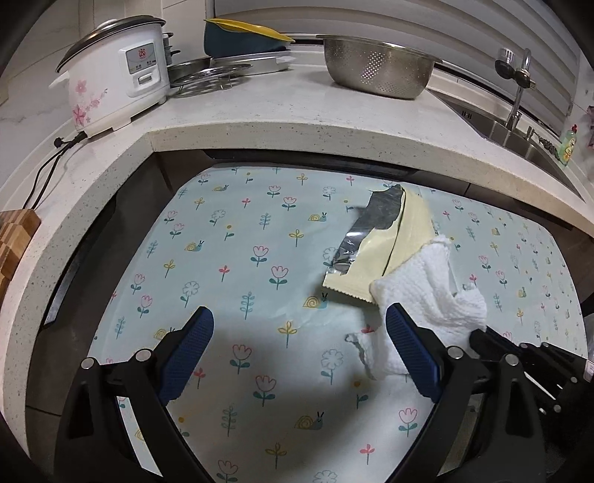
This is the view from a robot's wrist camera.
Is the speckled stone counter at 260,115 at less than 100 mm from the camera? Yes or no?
No
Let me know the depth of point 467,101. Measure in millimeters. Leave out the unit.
539
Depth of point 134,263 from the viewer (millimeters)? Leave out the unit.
209
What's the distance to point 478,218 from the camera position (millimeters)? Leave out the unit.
246
